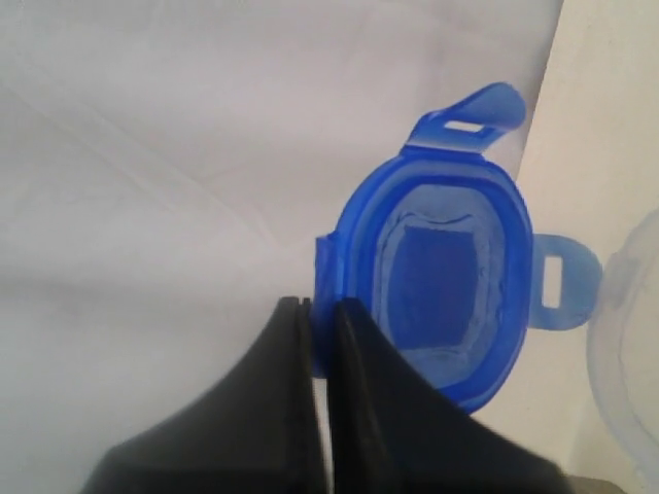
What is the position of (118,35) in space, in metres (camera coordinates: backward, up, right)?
(-0.413, 0.152, -0.168)

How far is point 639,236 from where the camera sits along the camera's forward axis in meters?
0.36

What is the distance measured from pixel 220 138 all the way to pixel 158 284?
0.14 m

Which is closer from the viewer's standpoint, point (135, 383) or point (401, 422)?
point (401, 422)

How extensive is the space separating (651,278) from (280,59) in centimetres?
32.8

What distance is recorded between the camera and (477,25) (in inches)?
18.33

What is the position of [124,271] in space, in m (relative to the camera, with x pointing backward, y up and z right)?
(-0.444, -0.041, -0.177)

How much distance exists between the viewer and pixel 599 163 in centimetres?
40.8

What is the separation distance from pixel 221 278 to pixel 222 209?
0.209 feet

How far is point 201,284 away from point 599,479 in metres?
0.34

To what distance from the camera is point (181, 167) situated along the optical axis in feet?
1.44

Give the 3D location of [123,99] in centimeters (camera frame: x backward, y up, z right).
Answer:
(-42.1, 10.3, -16.9)

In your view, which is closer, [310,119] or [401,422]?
[401,422]

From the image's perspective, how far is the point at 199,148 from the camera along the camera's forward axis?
0.44m

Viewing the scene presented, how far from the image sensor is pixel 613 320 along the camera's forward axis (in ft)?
1.23

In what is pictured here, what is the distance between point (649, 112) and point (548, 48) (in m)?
0.15

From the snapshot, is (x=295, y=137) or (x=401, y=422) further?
(x=295, y=137)

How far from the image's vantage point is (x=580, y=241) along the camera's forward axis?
415 millimetres

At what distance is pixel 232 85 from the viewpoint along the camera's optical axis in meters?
0.43

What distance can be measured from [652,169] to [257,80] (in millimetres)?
309

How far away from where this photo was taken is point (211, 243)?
45.5 centimetres
